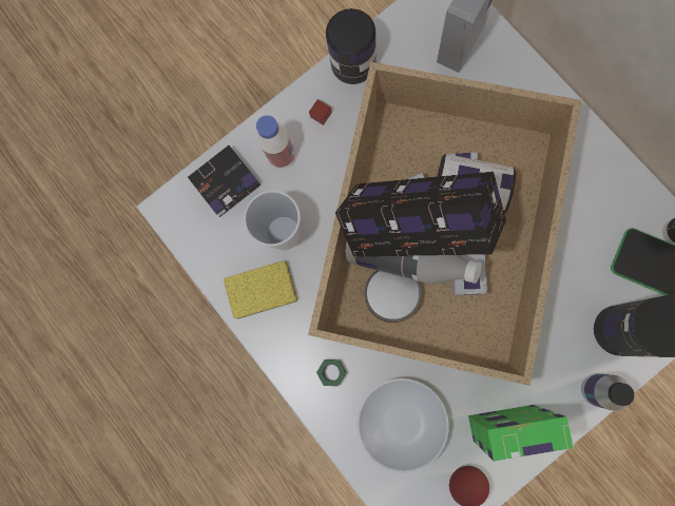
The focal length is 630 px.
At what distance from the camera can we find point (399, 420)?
0.94 meters

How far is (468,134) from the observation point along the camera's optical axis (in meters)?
1.00

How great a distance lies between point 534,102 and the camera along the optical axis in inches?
35.31

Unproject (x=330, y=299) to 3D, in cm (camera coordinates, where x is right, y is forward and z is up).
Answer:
(-1.0, 96.2, -7.2)

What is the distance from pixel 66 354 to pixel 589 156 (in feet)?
4.52

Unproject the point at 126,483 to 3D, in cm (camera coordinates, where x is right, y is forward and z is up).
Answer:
(-54.3, 162.1, -59.2)

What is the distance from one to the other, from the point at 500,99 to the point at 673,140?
0.30m

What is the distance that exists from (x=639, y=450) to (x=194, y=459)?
43.75 inches

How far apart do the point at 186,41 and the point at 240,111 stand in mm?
267

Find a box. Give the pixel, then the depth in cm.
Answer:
(424, 216), 77.9 cm

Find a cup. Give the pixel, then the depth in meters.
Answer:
(273, 220), 1.001 meters

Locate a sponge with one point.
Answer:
[259, 290]

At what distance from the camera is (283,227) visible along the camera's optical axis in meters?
1.00

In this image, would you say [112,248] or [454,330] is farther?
[112,248]

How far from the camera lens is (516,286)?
961 mm

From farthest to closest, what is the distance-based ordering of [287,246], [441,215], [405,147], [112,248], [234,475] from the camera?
[112,248]
[234,475]
[405,147]
[287,246]
[441,215]

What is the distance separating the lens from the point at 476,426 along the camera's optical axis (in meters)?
0.87

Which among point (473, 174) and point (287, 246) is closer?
point (473, 174)

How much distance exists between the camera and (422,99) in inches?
38.34

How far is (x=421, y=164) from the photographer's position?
1000 millimetres

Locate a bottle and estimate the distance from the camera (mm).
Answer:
(608, 391), 851 mm
